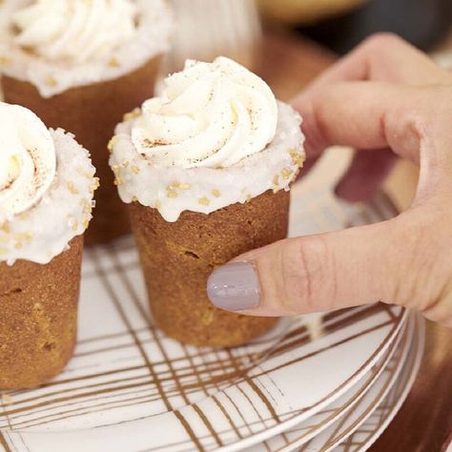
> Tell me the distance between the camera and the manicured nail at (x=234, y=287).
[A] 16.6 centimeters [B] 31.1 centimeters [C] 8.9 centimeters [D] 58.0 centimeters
B
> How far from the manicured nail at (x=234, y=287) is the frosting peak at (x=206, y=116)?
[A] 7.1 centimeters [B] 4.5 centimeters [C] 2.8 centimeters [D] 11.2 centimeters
B
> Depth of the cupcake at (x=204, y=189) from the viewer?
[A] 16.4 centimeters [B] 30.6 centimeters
B
